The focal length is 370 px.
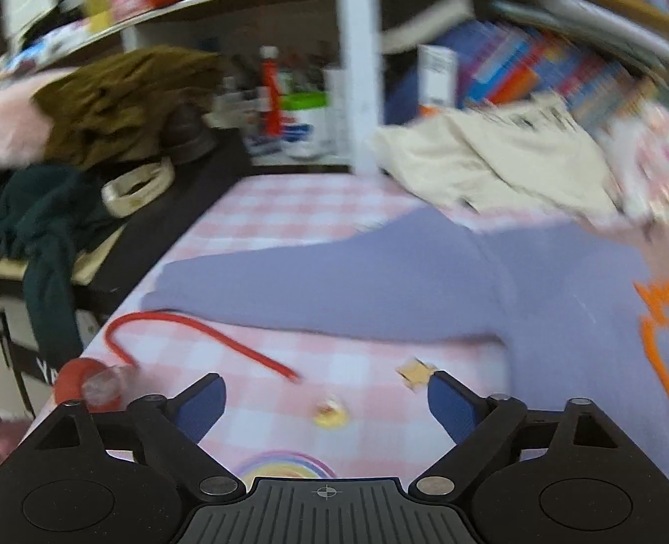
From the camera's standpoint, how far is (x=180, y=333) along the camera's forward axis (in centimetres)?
27.5

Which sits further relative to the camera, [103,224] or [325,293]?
[103,224]

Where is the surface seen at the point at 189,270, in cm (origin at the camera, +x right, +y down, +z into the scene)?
(-13.9, -0.2, 33.8)

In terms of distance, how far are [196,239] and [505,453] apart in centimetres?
38.8

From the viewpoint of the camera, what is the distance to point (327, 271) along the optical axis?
1.072 ft

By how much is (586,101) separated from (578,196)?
0.632 feet

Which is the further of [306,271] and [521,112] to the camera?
[521,112]

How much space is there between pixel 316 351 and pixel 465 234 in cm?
17.5

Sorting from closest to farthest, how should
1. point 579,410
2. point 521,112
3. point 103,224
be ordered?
point 579,410 < point 103,224 < point 521,112

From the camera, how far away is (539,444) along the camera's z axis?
0.262 feet

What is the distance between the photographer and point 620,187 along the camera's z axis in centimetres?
39.4

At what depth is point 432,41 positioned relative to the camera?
18.42 inches

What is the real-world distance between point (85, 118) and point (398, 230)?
1.300 ft

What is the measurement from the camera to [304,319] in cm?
28.1

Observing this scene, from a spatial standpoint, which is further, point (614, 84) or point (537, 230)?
point (614, 84)

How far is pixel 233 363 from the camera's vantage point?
248 mm

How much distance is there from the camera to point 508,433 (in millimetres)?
76

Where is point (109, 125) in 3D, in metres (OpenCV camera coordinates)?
(-0.270, -0.180, 0.362)

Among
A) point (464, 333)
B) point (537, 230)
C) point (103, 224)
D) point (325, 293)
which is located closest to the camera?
point (464, 333)

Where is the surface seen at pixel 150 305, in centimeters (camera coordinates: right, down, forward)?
(-16.3, 2.9, 29.9)

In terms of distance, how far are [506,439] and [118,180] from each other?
18.94 inches

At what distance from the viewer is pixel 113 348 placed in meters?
0.255

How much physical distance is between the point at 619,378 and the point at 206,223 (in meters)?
0.445
